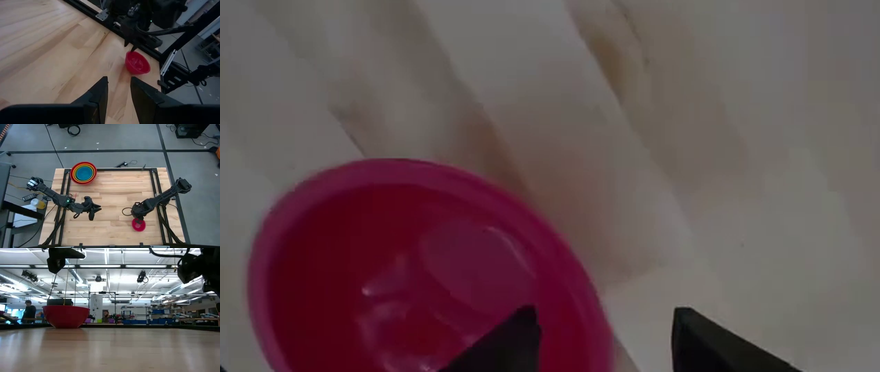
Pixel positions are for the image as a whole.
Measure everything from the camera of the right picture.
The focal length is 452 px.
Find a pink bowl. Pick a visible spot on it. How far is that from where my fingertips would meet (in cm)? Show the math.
Where the fingertips would meet: at (608, 320), depth ~ 10.9 cm
Pink bowl: at (407, 297), depth ~ 15.9 cm
Ahead = object depth - fingertip depth = 15.9 - 10.9 = 5.0 cm
Right of the fingertips ~ -6.6 cm
Down from the fingertips ~ 0.0 cm
Distance = sqrt(ahead**2 + right**2 + down**2) = sqrt(5.0**2 + (-6.6)**2 + 0.0**2) = 8.3 cm
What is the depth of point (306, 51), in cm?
15.6
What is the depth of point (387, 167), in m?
0.116
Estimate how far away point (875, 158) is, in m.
0.138
